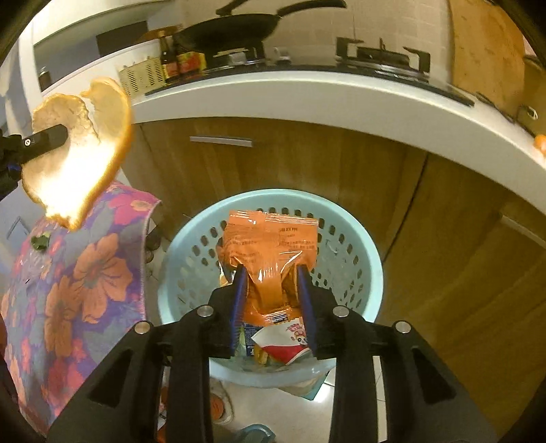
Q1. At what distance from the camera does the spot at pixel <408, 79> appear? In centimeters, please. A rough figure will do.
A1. 18

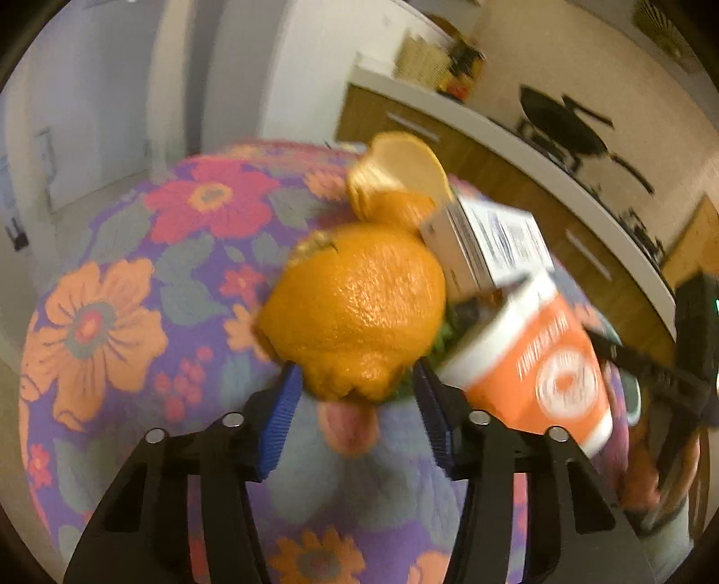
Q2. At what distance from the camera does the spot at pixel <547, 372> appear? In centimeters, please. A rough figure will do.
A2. 13

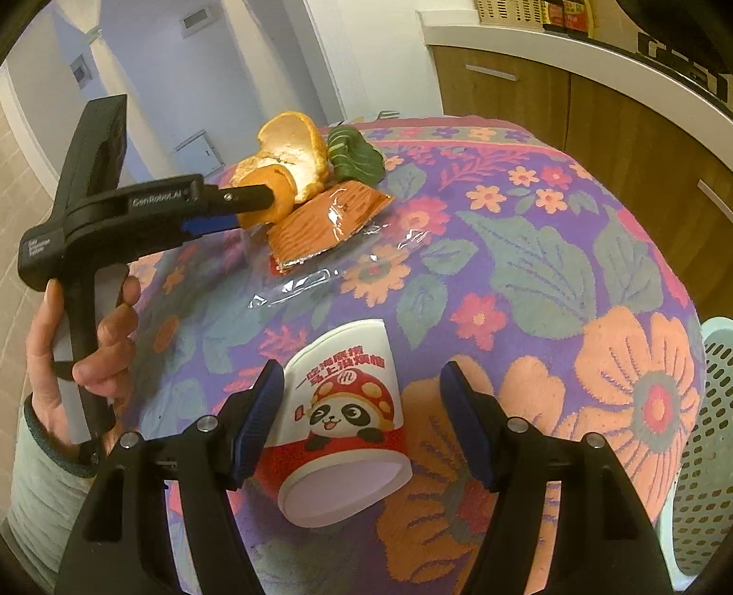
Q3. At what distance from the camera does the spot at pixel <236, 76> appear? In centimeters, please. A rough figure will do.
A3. 133

